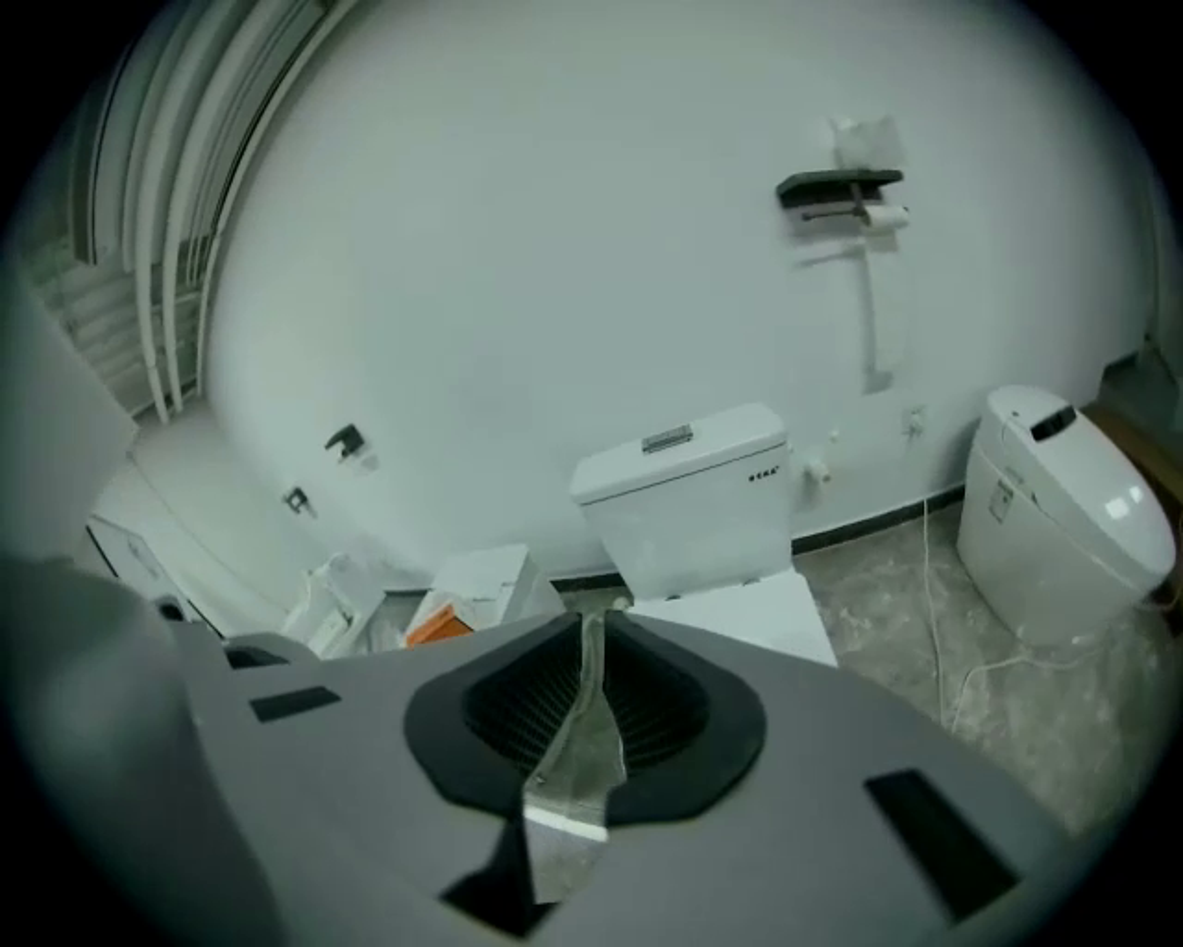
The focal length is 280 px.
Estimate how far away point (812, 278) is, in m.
0.458
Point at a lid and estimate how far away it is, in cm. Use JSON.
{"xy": [742, 431], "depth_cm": 39.6}
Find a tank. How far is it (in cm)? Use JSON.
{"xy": [688, 507], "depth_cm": 44.8}
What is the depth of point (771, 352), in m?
0.577
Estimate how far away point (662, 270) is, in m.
0.536
